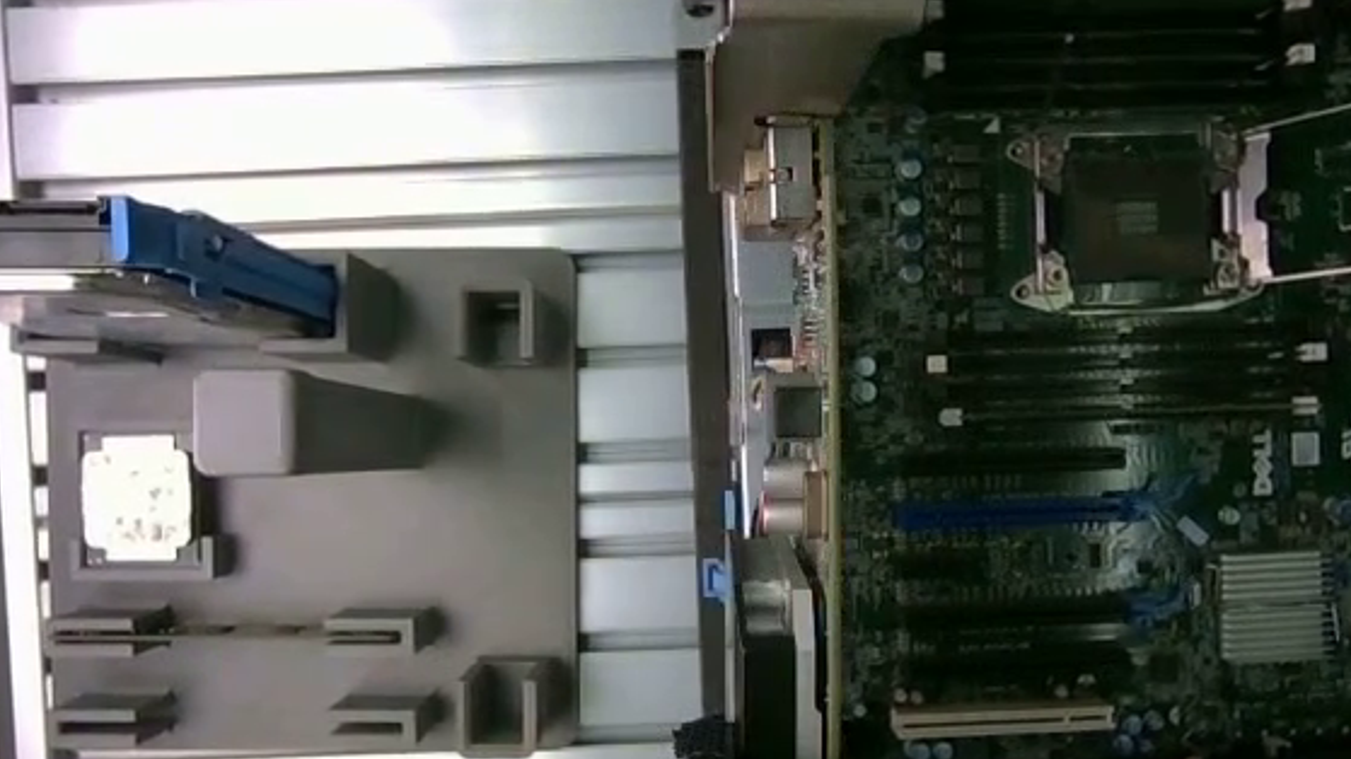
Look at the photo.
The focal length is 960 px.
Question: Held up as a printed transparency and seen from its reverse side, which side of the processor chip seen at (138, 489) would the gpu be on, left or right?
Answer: Left.

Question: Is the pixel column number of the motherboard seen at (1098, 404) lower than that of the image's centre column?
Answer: No.

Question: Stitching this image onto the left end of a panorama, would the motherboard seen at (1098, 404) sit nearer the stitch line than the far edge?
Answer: Yes.

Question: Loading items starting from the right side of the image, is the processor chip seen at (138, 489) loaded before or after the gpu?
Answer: After.

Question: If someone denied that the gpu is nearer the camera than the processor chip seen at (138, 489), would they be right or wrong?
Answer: Wrong.

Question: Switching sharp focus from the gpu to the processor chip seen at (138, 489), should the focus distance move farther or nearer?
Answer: Farther.

